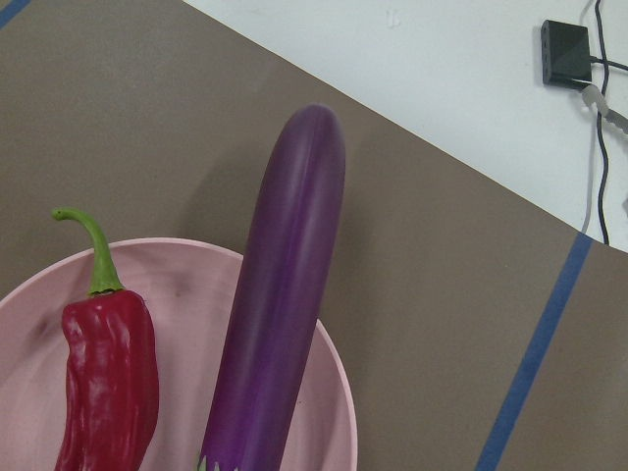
The distance between the lens and the red chili at column 107, row 384 is 20.5 centimeters.
The depth of point column 346, row 249 is 27.6 centimeters.
Of point column 576, row 277 and point column 39, row 291, the more remote from the camera is point column 576, row 277.
Relative to the camera, point column 197, row 437 sits at a depth of 23.6 centimeters.
